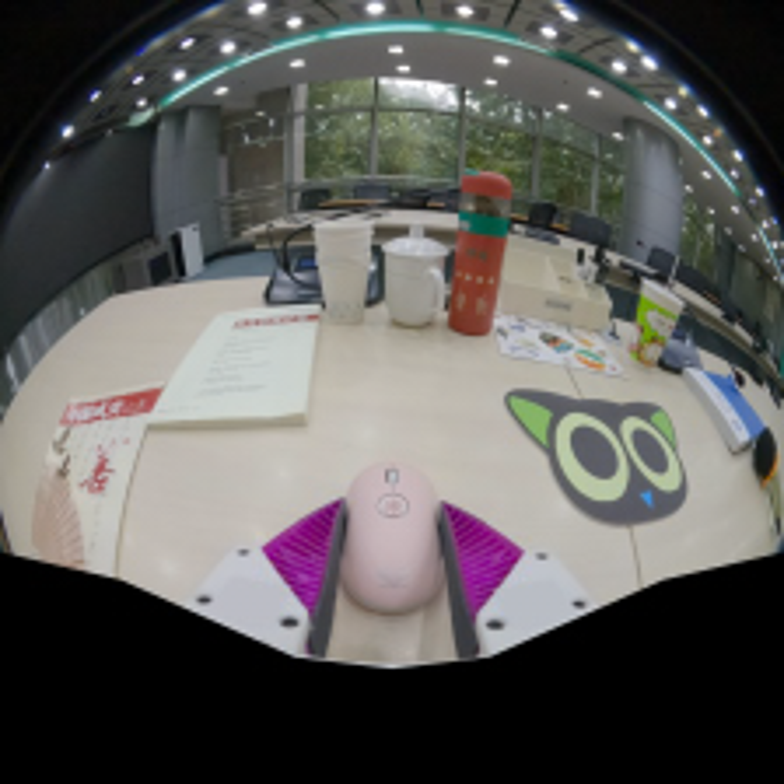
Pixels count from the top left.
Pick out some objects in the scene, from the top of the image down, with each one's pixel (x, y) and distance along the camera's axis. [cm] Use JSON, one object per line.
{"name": "black office chair", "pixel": [372, 190], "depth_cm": 345.4}
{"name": "black office chair", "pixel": [313, 197], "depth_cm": 370.1}
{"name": "black office chair", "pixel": [414, 197], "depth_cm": 231.5}
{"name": "red bottle", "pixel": [484, 204], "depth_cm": 30.4}
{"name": "black office chair", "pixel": [540, 215], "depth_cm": 223.3}
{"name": "black office chair", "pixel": [593, 229], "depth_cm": 226.3}
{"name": "white lidded mug", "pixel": [341, 250], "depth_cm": 34.9}
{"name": "white lidded mug", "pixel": [414, 264], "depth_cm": 34.9}
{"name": "beige box", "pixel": [533, 285], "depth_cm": 44.2}
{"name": "sticker sheet", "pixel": [519, 337], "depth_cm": 40.9}
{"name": "white paper document", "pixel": [253, 365], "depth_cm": 31.5}
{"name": "cat face mouse pad", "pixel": [621, 463], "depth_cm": 22.6}

